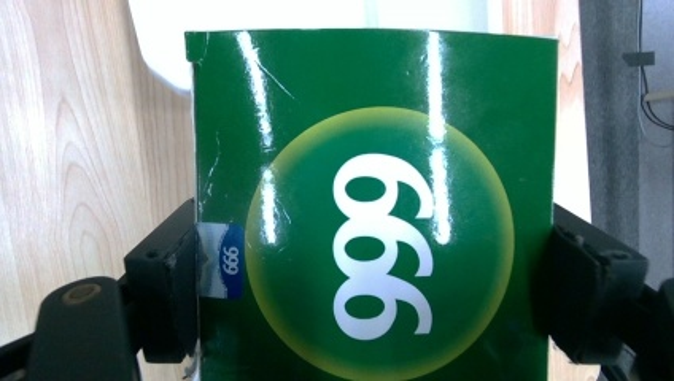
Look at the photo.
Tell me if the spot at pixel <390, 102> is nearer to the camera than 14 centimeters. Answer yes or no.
yes
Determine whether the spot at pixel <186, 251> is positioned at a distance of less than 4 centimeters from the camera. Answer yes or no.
no
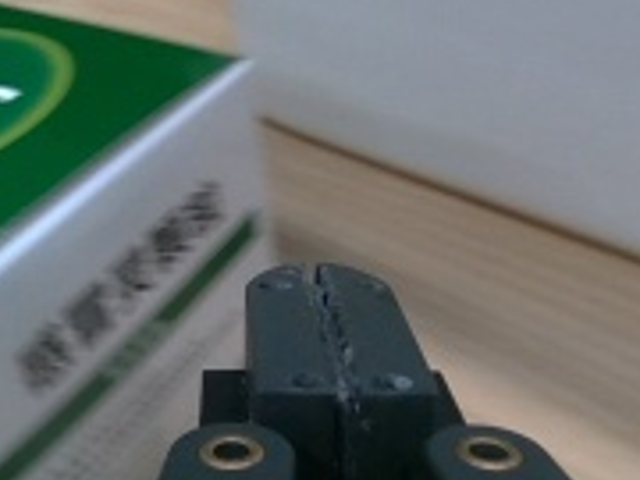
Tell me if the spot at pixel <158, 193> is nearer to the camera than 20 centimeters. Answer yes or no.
yes
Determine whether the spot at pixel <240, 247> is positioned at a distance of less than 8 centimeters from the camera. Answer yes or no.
no
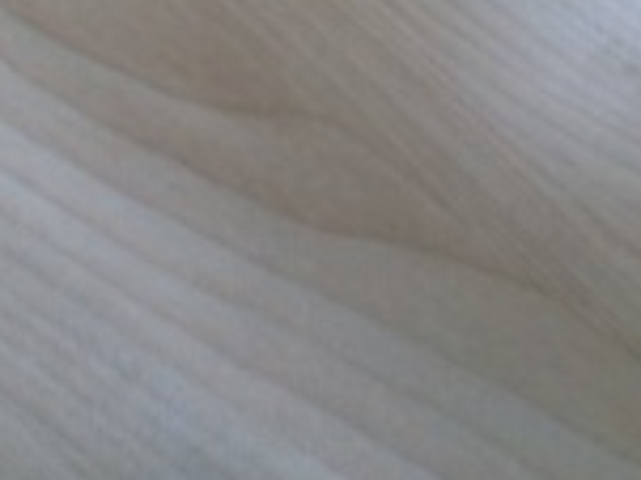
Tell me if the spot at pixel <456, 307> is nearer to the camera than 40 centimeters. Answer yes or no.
yes
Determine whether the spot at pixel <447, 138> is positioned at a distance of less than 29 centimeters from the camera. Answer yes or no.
yes
